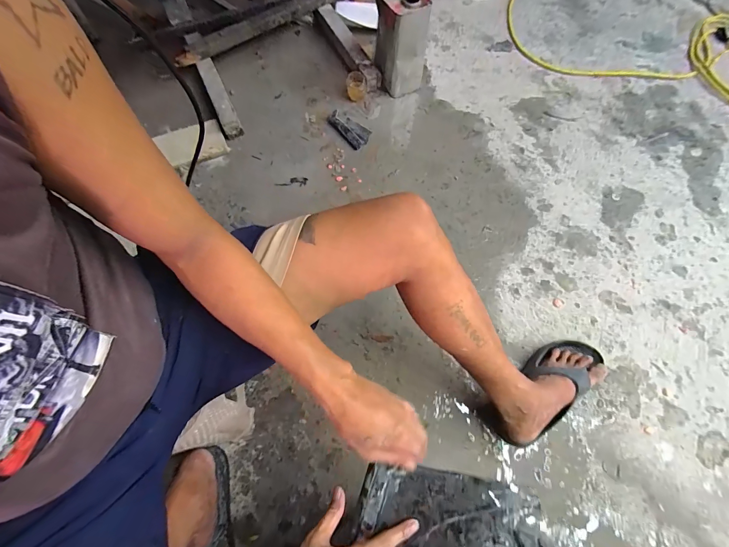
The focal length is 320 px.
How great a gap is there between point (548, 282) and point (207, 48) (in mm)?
1211

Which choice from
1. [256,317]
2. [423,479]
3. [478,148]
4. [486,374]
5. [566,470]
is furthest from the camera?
[478,148]

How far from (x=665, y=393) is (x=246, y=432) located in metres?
0.863

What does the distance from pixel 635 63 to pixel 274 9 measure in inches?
47.89

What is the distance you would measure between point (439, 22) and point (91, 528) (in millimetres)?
1554

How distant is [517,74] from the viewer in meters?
1.042

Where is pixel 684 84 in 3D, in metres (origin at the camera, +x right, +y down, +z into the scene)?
(1.013, -0.598, 1.030)

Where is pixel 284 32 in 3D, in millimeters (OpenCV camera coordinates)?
(-278, -833, 1125)

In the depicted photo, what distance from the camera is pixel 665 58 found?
107.4 centimetres

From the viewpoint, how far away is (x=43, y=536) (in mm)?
316

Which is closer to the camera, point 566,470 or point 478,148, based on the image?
point 566,470

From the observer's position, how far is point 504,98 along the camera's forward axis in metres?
1.001

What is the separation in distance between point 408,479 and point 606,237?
0.773 metres

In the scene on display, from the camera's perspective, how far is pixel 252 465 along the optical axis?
0.628m

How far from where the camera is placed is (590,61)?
42.63 inches

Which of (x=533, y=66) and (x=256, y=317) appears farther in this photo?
(x=533, y=66)

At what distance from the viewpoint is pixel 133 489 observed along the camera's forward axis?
368mm

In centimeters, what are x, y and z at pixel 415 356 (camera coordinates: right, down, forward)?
(11.3, 18.2, 71.5)

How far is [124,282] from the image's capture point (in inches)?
13.61

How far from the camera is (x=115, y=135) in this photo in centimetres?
22.6

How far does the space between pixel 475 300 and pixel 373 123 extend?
0.702 metres

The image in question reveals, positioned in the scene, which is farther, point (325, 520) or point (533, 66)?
point (533, 66)

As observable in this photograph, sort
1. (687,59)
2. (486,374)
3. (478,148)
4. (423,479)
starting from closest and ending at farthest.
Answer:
(423,479) → (486,374) → (478,148) → (687,59)
